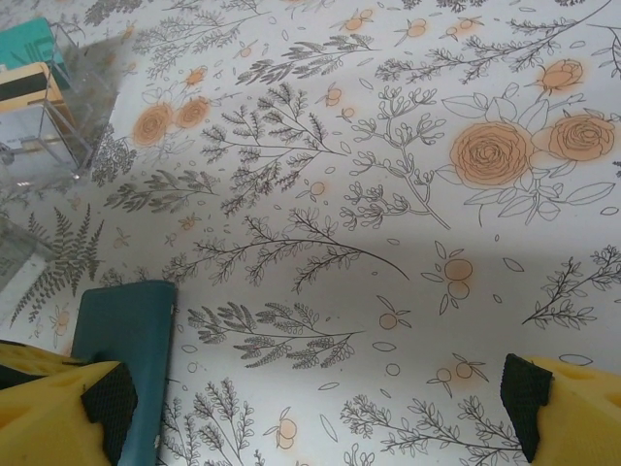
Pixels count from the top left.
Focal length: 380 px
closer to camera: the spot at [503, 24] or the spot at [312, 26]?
spot at [503, 24]
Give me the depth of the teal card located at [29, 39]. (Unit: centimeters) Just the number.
31
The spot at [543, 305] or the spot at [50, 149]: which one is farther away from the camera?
spot at [50, 149]
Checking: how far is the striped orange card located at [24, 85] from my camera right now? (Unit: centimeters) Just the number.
31
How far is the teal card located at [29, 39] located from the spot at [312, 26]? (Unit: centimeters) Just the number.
24
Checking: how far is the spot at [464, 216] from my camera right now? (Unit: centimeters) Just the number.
19
